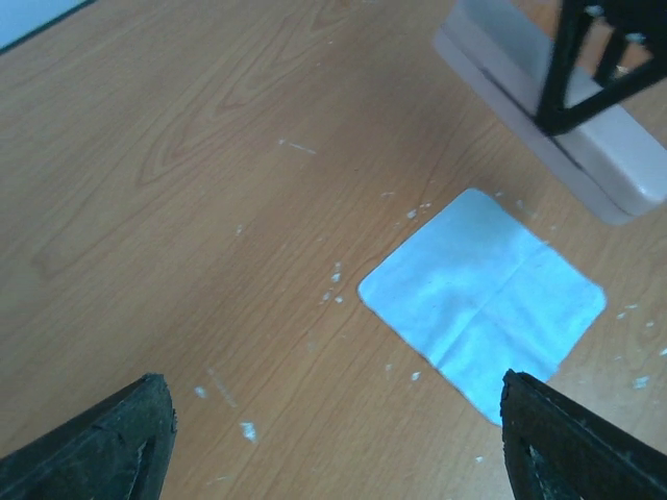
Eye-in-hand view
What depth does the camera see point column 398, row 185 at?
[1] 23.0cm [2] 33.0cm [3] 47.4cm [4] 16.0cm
[2]
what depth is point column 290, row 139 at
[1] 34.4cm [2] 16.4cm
[1]
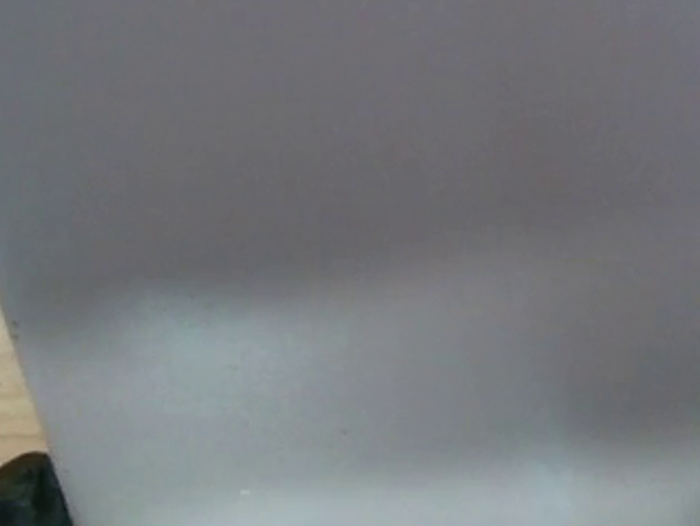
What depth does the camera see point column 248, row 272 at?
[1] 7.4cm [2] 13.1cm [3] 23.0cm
[1]
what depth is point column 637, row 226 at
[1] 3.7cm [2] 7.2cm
[2]
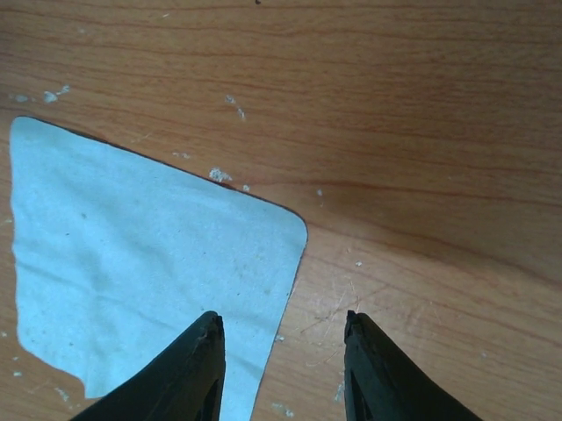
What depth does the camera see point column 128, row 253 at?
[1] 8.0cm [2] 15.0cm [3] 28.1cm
[2]
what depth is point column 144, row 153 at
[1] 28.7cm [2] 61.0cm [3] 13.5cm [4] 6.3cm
[3]
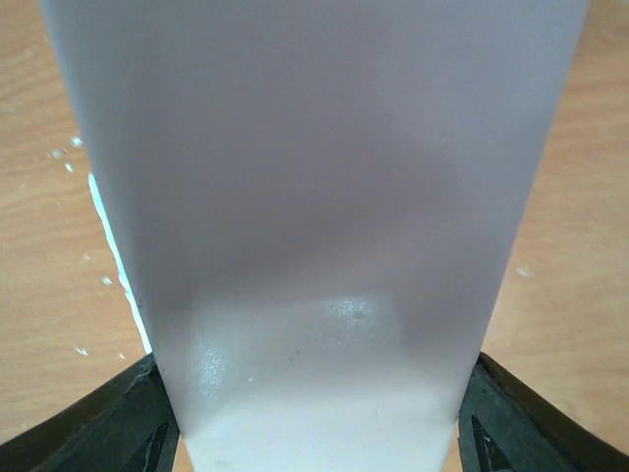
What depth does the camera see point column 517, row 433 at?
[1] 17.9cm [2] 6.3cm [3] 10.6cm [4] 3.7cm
[2]
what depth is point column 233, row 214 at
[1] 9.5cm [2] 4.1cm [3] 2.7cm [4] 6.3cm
[4]
